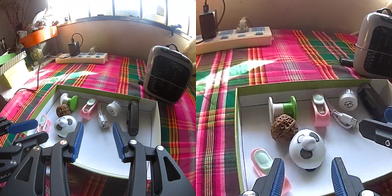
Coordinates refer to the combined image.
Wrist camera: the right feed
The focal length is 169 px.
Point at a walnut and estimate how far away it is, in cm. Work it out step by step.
Position in the image: (284, 127)
Edge pixels: (276, 141), (291, 116)
Size in the image = √((291 - 276)² + (141 - 116)²) = 29 px
Physical size ≈ 3.1 cm
Distance from the camera = focal length · physical size / size in the image = 169 · 3.1 / 29 = 18.1 cm
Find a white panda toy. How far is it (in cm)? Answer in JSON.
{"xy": [307, 151], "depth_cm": 16.5}
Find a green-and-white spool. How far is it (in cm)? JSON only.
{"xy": [283, 107], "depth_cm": 19.3}
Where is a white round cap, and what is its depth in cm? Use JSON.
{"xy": [348, 101], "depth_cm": 22.7}
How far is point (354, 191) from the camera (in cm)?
8.0
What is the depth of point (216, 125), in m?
0.193
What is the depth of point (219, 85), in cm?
24.4
